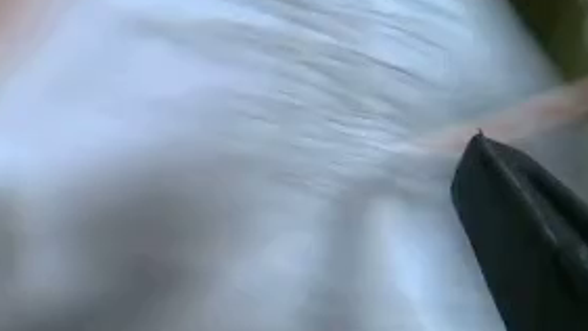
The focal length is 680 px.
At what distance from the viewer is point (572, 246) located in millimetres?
129

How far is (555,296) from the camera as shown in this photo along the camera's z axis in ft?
0.438

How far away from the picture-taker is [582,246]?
12.9cm

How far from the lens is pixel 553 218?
133 millimetres
